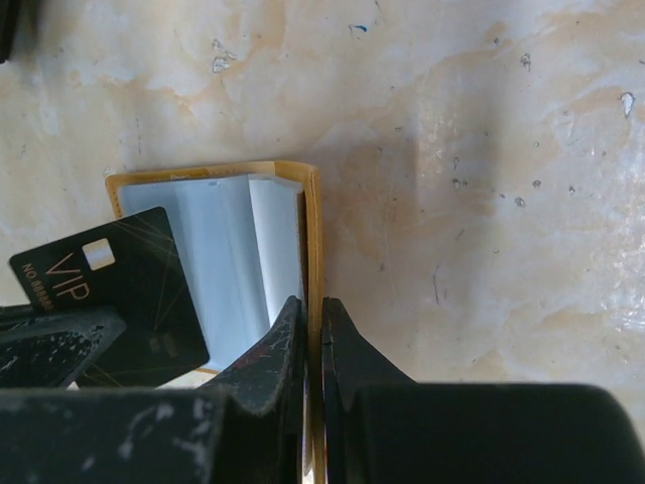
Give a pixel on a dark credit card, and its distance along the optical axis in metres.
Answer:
[115, 292], 0.174 metres

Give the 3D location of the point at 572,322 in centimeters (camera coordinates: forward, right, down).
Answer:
(14.4, 8.5, 2.7)

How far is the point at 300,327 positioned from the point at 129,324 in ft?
0.318

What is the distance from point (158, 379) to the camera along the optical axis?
7.56 inches

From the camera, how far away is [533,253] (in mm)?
143

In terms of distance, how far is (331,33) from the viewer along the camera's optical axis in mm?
149

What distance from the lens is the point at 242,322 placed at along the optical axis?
19.2 cm

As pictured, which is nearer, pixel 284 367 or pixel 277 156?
pixel 284 367

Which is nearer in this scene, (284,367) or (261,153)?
(284,367)

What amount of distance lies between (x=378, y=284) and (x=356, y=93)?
0.236 ft

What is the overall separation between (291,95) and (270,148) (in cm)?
2.2

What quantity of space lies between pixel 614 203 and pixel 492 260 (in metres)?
0.040

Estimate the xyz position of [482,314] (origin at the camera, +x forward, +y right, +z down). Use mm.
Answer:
(156, 58, 26)

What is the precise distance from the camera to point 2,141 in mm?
241

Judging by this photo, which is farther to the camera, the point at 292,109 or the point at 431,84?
the point at 292,109

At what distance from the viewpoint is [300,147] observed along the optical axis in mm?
167

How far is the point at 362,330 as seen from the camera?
7.08 inches

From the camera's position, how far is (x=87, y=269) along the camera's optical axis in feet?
0.549
